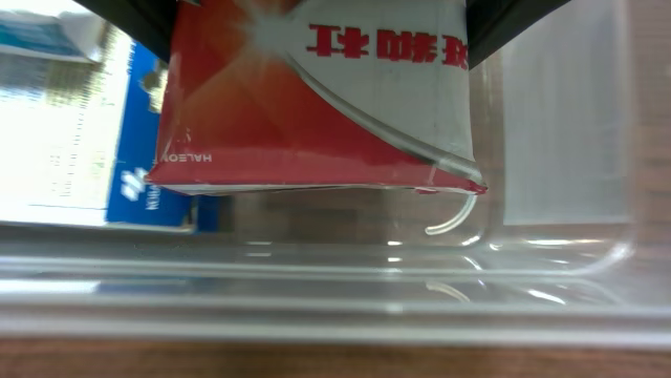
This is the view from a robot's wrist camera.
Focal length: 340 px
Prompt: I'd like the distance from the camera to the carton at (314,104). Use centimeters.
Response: It's about 6.6 centimetres away.

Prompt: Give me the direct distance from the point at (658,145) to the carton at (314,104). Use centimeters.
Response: My estimate is 17.7 centimetres.

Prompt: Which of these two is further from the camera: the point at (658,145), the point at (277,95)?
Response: I think the point at (658,145).

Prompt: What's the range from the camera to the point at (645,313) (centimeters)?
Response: That's 14.5 centimetres.

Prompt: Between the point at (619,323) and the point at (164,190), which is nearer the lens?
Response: The point at (164,190) is nearer the lens.

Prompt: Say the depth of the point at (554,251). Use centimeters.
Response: The point at (554,251) sits about 14.7 centimetres away.

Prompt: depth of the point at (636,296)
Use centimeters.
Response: It's roughly 14.6 centimetres from the lens.

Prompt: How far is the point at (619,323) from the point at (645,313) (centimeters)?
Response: Roughly 1.3 centimetres.

